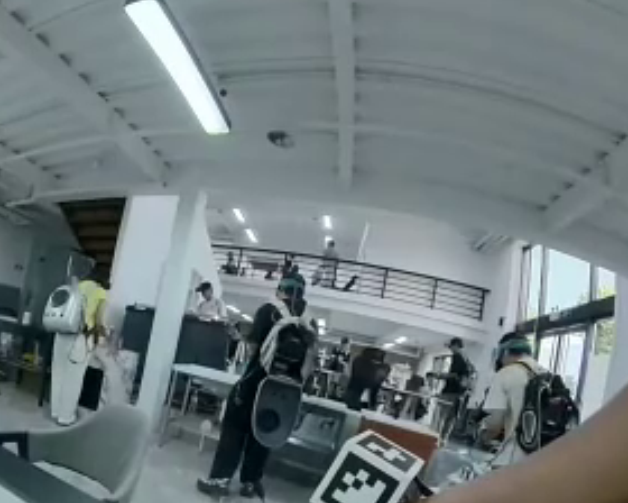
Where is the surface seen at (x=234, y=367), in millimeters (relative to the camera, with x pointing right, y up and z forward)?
(-749, -1134, 3244)

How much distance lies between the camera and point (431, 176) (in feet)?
11.719

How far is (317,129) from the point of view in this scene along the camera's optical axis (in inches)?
122.23

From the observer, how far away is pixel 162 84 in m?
2.561

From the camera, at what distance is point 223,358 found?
3.475 metres

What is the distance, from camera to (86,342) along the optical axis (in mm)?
2406

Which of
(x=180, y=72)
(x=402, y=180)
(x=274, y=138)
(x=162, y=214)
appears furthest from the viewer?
(x=162, y=214)

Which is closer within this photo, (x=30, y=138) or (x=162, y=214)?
(x=30, y=138)

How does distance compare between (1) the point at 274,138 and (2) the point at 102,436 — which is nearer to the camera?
(2) the point at 102,436

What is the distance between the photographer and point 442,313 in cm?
891.4

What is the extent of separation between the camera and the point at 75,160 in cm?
359.5

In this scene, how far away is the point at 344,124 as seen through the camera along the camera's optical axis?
2.704 m

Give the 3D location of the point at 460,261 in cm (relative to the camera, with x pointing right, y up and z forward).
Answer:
(359.9, -10.8, 904.8)

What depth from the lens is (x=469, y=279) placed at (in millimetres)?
9003

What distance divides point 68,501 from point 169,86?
2.943 m

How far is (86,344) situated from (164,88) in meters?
2.265

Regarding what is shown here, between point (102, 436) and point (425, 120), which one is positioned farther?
point (425, 120)

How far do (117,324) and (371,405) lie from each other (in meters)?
3.371

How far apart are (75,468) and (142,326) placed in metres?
3.027

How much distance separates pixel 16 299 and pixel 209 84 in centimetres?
439.8

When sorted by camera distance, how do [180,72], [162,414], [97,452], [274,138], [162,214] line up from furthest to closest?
[162,214], [162,414], [274,138], [180,72], [97,452]

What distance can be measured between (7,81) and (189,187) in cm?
206.2

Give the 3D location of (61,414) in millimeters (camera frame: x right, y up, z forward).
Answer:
(-2215, -1380, 2216)
